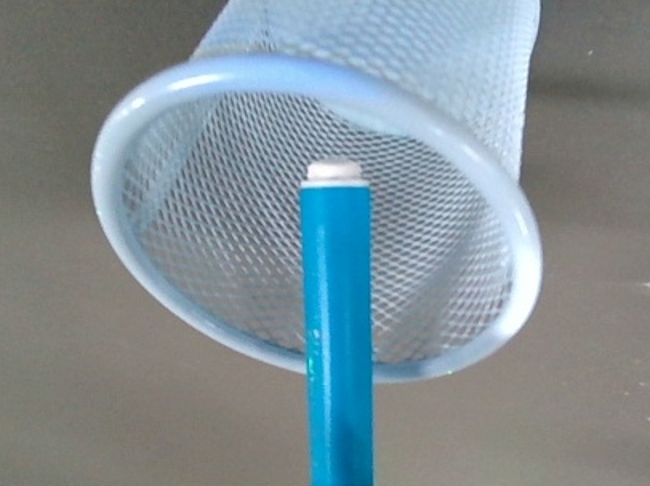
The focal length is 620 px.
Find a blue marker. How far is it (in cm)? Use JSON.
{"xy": [337, 192], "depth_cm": 11.9}
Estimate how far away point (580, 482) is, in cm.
38.8
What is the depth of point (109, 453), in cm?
52.9
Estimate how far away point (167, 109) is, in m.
0.102
